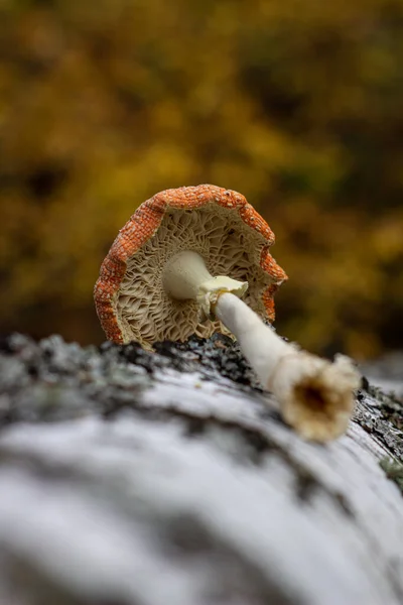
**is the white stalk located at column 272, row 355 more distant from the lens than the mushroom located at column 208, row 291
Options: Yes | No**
No

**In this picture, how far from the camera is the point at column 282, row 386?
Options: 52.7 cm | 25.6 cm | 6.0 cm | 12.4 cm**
25.6 cm

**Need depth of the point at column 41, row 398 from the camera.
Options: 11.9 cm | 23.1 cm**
23.1 cm

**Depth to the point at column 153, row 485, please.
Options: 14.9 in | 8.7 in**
8.7 in

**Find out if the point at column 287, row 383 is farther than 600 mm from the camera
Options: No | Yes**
No

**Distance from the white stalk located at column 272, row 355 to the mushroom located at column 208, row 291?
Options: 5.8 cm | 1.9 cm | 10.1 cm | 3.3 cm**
5.8 cm

